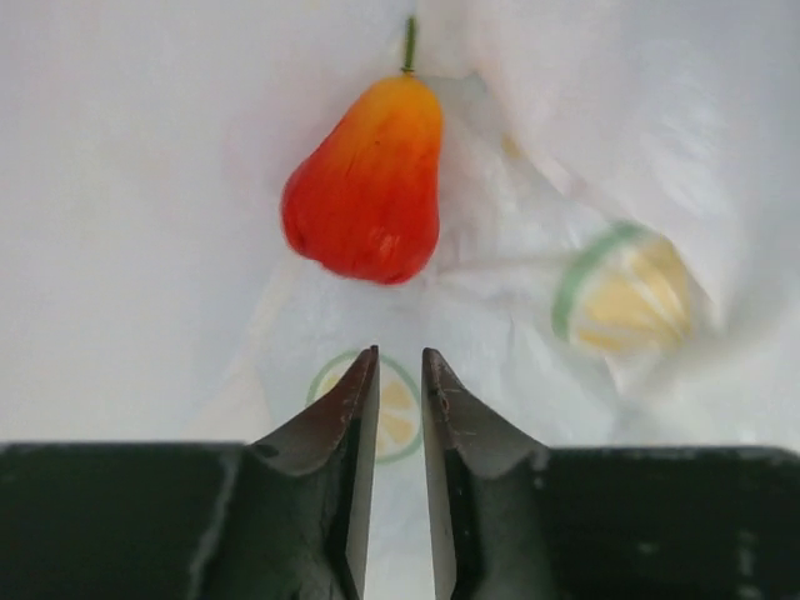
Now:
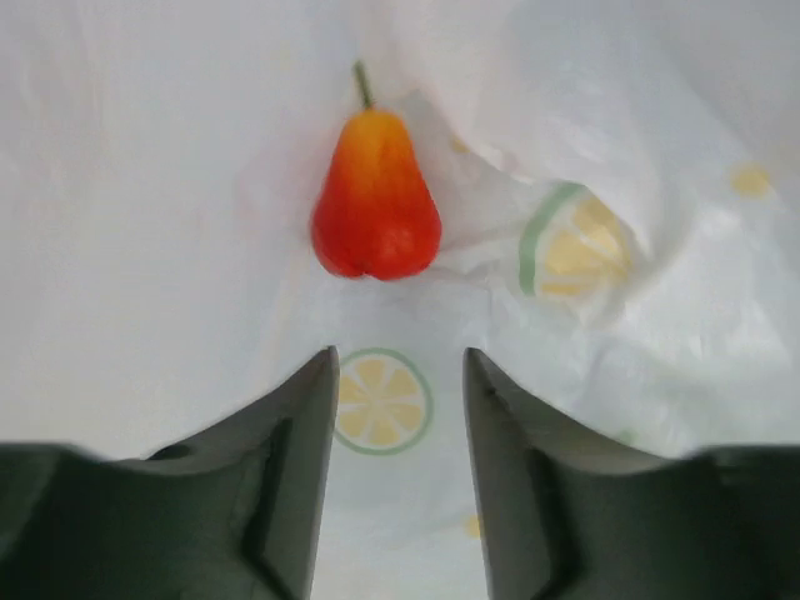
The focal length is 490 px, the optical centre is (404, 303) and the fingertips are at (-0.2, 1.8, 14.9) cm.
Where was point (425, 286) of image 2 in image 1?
[434, 303]
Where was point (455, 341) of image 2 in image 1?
[463, 367]
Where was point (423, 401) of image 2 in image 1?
[415, 419]
